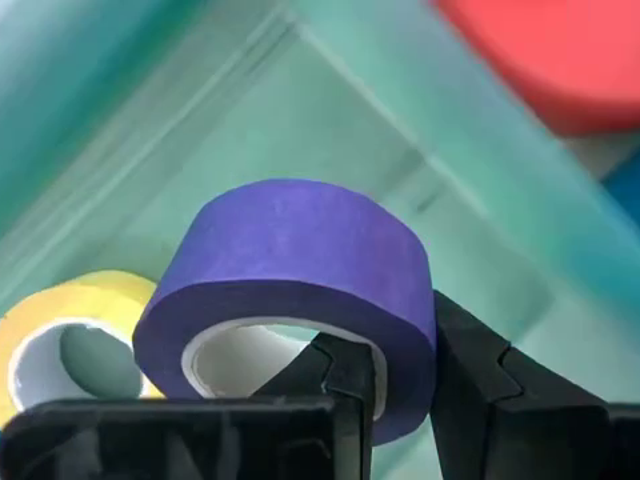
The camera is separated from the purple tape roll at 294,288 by 69 mm.
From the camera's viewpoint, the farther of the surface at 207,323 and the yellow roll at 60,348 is the yellow roll at 60,348.
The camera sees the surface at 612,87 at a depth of 129 mm.
